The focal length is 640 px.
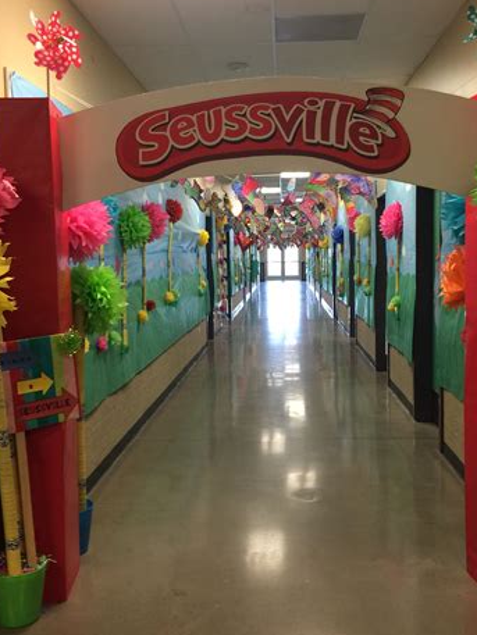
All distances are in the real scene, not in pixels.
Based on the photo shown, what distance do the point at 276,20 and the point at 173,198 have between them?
10.4 ft

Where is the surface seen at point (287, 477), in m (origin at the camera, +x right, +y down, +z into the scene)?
(0.34, 1.13, 4.55)

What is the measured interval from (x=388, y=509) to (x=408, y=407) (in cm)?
256

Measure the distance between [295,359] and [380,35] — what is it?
18.6 feet

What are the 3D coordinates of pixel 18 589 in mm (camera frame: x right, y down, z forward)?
(-910, 1130, 2707)

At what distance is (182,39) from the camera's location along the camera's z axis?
4.87m

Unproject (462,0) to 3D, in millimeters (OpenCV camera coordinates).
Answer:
(1452, -2056, 4095)

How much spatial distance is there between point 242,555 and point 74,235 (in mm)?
1842

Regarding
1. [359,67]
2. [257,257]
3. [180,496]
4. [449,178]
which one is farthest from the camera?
[257,257]

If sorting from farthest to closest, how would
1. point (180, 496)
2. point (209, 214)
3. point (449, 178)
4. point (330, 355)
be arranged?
point (209, 214), point (330, 355), point (180, 496), point (449, 178)

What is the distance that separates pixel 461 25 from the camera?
14.1 ft

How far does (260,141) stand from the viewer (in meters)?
2.84

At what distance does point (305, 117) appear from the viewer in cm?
282

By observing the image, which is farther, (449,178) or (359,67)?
(359,67)

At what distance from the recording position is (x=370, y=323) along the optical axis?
9080mm

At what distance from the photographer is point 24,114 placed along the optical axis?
9.06 ft

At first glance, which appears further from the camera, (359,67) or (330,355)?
(330,355)

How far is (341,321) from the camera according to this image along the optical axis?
1424cm

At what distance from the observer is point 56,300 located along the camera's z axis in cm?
283

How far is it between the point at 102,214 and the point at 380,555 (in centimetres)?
225

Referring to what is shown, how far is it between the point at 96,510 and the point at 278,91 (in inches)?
108

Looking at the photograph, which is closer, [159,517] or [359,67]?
[159,517]

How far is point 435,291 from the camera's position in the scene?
551cm
